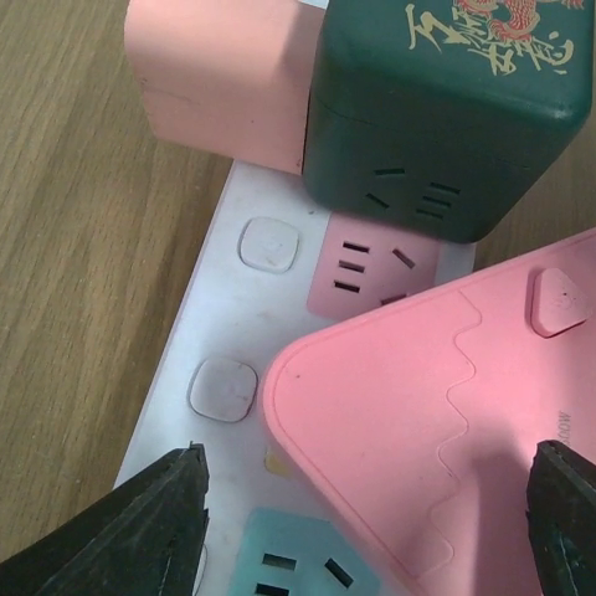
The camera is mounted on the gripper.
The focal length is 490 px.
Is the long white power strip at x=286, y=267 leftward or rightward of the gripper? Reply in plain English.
Relative to my fingers, the long white power strip at x=286, y=267 is on my left.
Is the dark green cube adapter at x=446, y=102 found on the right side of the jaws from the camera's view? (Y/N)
Y.
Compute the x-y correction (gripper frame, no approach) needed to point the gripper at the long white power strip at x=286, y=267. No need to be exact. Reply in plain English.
To line the gripper up with the long white power strip at x=286, y=267 in its own frame, it should move 0.02 m left and 0.02 m up.
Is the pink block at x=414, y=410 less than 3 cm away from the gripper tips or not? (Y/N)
Y.
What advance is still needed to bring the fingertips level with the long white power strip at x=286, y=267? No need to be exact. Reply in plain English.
In the pointing direction, the distance still to close between the jaws and the long white power strip at x=286, y=267 is 0.06 m.
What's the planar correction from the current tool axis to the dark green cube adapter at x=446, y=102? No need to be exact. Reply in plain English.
The sideways and vertical offset from the gripper's axis to the dark green cube adapter at x=446, y=102 is 0.02 m right and 0.07 m up.
